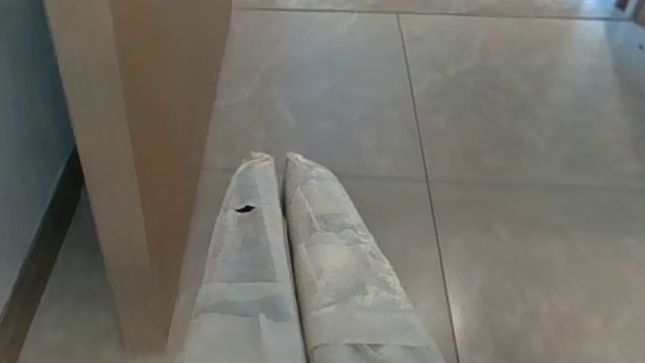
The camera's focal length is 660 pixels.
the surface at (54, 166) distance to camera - 991 mm
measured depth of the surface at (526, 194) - 1186 mm
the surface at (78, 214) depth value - 1052 mm
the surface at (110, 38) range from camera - 555 mm
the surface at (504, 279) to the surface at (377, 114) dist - 437 mm
